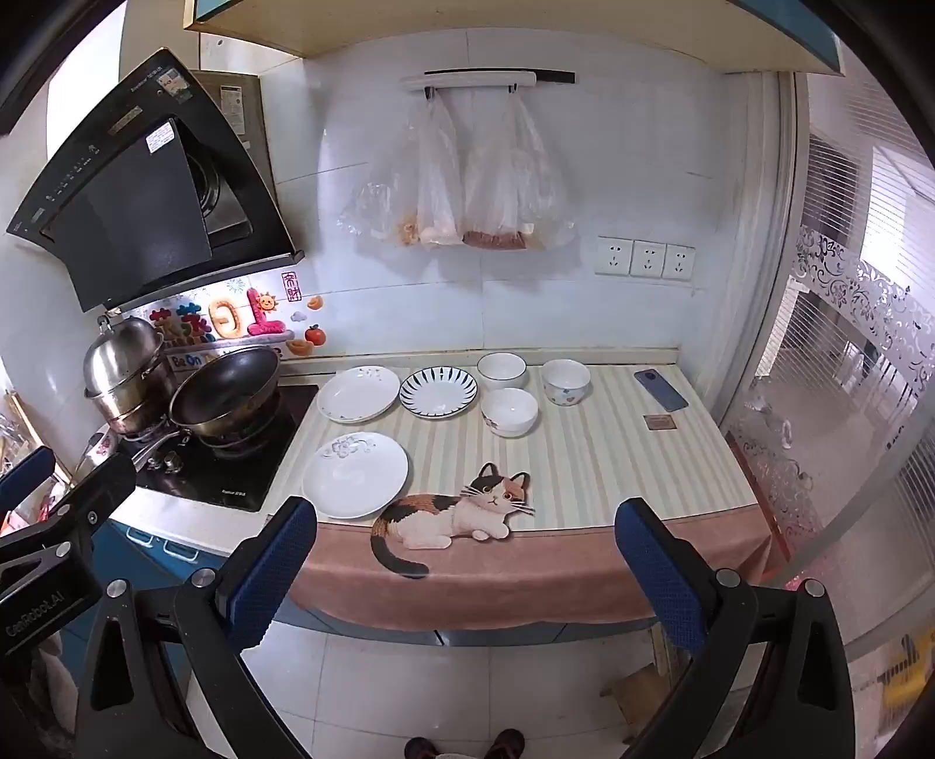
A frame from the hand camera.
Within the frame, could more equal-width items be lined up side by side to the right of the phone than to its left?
no

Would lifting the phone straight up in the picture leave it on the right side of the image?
yes

